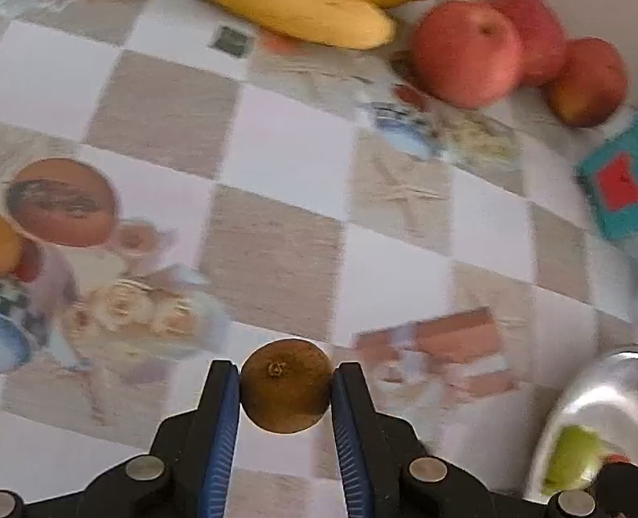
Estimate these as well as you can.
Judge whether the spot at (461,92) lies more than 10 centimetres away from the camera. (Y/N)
Y
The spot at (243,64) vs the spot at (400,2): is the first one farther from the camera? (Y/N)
N
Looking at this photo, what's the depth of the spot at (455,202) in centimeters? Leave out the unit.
29
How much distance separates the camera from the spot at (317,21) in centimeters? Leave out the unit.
26
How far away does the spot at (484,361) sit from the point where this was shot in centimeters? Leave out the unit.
26
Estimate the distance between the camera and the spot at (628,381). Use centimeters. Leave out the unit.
29
